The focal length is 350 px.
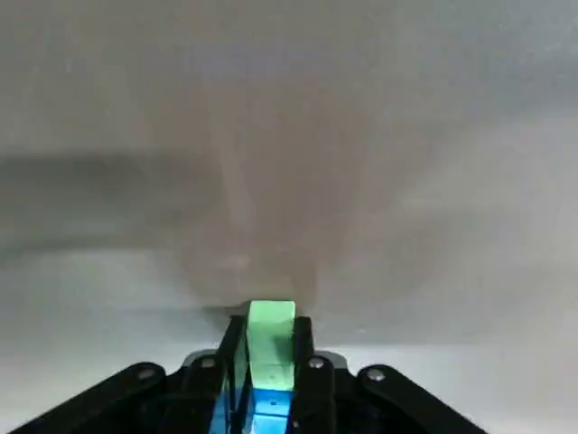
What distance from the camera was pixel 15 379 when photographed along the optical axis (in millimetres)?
196

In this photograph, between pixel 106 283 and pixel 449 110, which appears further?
pixel 106 283

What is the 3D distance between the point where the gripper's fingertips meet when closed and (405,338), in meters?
0.06

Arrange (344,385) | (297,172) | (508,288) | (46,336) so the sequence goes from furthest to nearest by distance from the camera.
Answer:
1. (46,336)
2. (508,288)
3. (297,172)
4. (344,385)

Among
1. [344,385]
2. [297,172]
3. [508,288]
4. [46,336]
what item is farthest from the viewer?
[46,336]

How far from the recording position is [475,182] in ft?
0.42

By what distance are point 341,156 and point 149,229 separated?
83mm

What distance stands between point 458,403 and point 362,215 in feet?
0.42

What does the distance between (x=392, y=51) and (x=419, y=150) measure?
34 millimetres

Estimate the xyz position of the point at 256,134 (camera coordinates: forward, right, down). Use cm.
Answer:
(12.3, -1.2, -3.1)

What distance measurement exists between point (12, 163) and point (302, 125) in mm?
111

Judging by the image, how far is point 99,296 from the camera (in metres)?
0.16

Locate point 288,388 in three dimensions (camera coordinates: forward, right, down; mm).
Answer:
(158, -1, 75)

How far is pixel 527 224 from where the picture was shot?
0.440 ft

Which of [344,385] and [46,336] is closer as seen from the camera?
[344,385]

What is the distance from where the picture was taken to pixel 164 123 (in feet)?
0.40

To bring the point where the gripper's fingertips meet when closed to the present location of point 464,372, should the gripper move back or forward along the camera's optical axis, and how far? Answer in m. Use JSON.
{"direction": "forward", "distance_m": 0.019}

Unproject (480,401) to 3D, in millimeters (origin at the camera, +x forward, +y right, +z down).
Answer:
(186, 102, 96)

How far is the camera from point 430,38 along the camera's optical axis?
0.11 m

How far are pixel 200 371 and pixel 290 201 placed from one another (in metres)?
0.07

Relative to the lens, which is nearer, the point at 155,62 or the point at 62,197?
the point at 155,62

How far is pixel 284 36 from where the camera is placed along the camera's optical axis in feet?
0.35

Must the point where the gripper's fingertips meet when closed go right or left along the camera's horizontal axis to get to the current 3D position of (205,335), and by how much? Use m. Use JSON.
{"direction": "left", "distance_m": 0.034}

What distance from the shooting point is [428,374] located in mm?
178

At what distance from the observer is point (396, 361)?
17.4 centimetres

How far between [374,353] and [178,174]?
0.12 meters

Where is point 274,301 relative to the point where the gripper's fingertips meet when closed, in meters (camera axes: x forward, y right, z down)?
(0.002, 0.001, -0.015)
